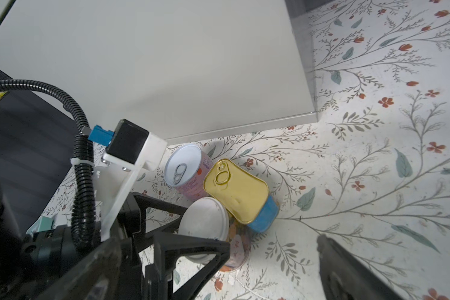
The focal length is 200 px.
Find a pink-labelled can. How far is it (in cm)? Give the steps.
Pixel: (188, 166)
Endpoints: (179, 191), (204, 153)
Apparent span = √((204 − 179)² + (191 − 153)²) = 45 px
Real span ≈ 6.8 cm
Depth = focal length × real span / apparent span = 200 × 6.8 / 45 = 30.2 cm
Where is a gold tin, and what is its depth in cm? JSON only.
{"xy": [240, 190], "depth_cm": 26.2}
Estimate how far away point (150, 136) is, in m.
0.184
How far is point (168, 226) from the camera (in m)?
0.260
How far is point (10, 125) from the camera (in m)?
0.644
